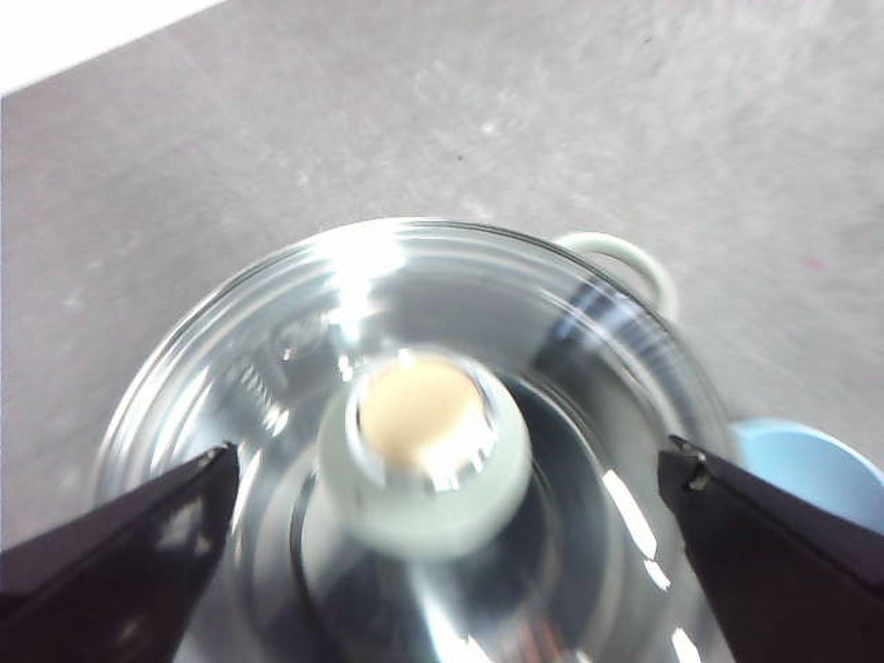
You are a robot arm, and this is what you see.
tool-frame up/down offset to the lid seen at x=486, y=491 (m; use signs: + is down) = 0.046
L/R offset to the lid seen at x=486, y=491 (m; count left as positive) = -0.011
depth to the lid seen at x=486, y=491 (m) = 0.201
